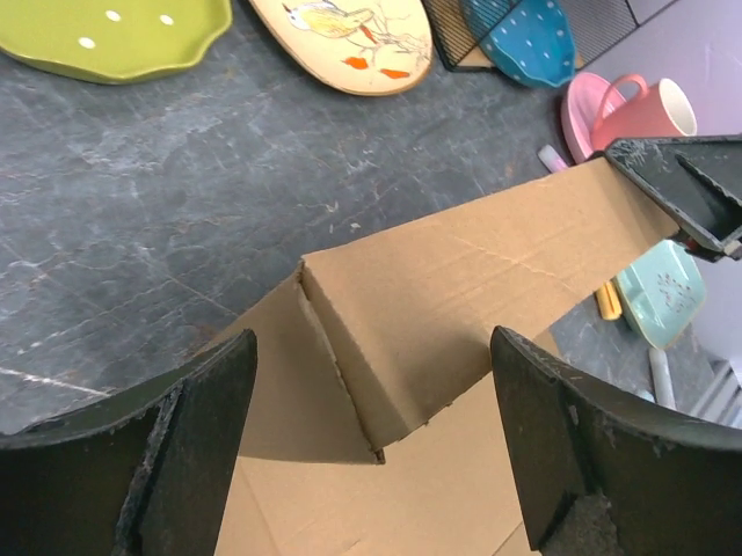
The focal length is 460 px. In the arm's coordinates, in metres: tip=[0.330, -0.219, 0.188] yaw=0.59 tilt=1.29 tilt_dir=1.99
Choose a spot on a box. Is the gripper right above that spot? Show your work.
Box: at (375, 333)
Spot straight below the gripper: (372, 336)
Offset right in the image ≈ -0.005 m
Offset up in the image ≈ -0.002 m
Image right, in the arm's axes = (cos(yaw), sin(yaw)) = (cos(0.59), sin(0.59)) = (0.831, 0.556)
Image up, in the arm's axes = (-sin(yaw), cos(yaw)) = (-0.556, 0.831)
Move = offset right × image right + offset up × image up = -0.005 × (0.831, 0.556) + (-0.002) × (-0.556, 0.831) = (-0.003, -0.004) m
Target = tip + move = (0.330, -0.219) + (-0.003, -0.004) = (0.327, -0.223) m
Distance to move = √((-0.003)² + (-0.004)²) = 0.005 m
Lined up (within 0.02 m)? 0.005 < 0.02, so yes
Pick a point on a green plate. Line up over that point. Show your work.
Green plate: at (99, 41)
Spot straight below the gripper: (372, 336)
Offset right in the image ≈ -0.116 m
Offset up in the image ≈ 0.214 m
Image right, in the arm's axes = (cos(yaw), sin(yaw)) = (cos(0.59), sin(0.59)) = (0.831, 0.556)
Image up, in the arm's axes = (-sin(yaw), cos(yaw)) = (-0.556, 0.831)
Move = offset right × image right + offset up × image up = -0.116 × (0.831, 0.556) + 0.214 × (-0.556, 0.831) = (-0.215, 0.113) m
Target = tip + move = (0.330, -0.219) + (-0.215, 0.113) = (0.115, -0.106) m
Distance to move = √((-0.215)² + 0.113²) = 0.243 m
Lined up before moving (within 0.02 m)? 0.243 ≥ 0.02, so no
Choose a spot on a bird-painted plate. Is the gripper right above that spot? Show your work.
Bird-painted plate: at (364, 46)
Spot straight below the gripper: (372, 336)
Offset right in the image ≈ 0.081 m
Offset up in the image ≈ 0.320 m
Image right, in the arm's axes = (cos(yaw), sin(yaw)) = (cos(0.59), sin(0.59)) = (0.831, 0.556)
Image up, in the arm's axes = (-sin(yaw), cos(yaw)) = (-0.556, 0.831)
Move = offset right × image right + offset up × image up = 0.081 × (0.831, 0.556) + 0.320 × (-0.556, 0.831) = (-0.111, 0.311) m
Target = tip + move = (0.330, -0.219) + (-0.111, 0.311) = (0.219, 0.092) m
Distance to move = √((-0.111)² + 0.311²) = 0.330 m
Lined up (within 0.02 m)? 0.330 ≥ 0.02, so no
